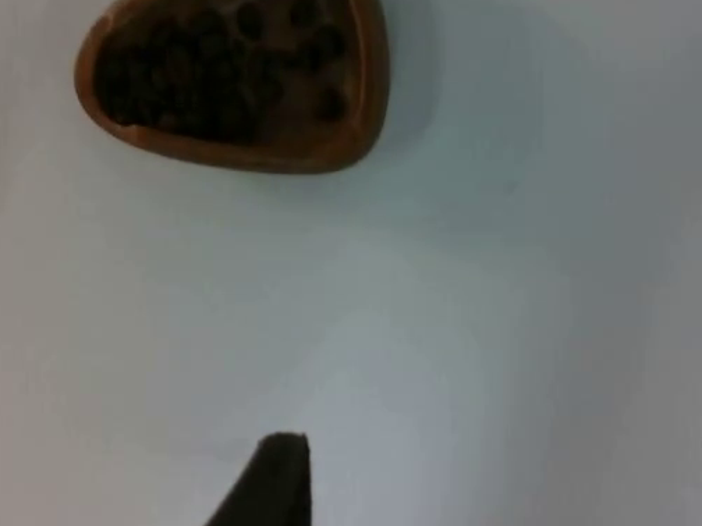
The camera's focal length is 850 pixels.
Along the viewing direction, how far away is point (341, 440)?
Options: 280 millimetres | 613 millimetres
280 millimetres

Work out how far point (80, 189) is from the camera's viewpoint.
Options: 1898 millimetres | 271 millimetres | 518 millimetres | 992 millimetres
271 millimetres

Distance, point (316, 221) to point (392, 285)?
Options: 32 millimetres | 47 millimetres | 71 millimetres | 105 millimetres
32 millimetres

Calculate the distance from point (173, 11) to point (474, 131).
Options: 97 millimetres | 190 millimetres
97 millimetres

